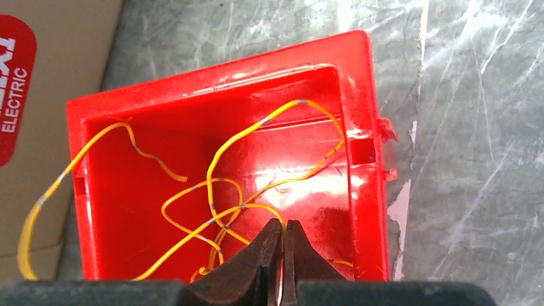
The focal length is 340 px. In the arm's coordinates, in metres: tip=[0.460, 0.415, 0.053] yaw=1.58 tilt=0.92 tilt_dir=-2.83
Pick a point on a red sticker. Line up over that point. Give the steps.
Red sticker: at (5, 43)
Going straight down, the gripper lands at: (311, 218)
Gap right in the picture ≈ -0.128 m
Gap up in the picture ≈ 0.087 m
Picture right, in the arm's axes = (cos(yaw), sin(yaw)) = (cos(1.58), sin(1.58)) = (-0.009, 1.000)
Picture up, in the arm's axes = (-sin(yaw), cos(yaw)) = (-1.000, -0.009)
Move = gap right × picture right + gap up × picture up = -0.128 × (-0.009, 1.000) + 0.087 × (-1.000, -0.009) = (-0.086, -0.129) m
Target = tip + move = (0.460, 0.415) + (-0.086, -0.129) = (0.374, 0.286) m
Distance to move = √((-0.086)² + (-0.129)²) = 0.155 m
Already lined up (within 0.02 m)? 0.155 ≥ 0.02, so no
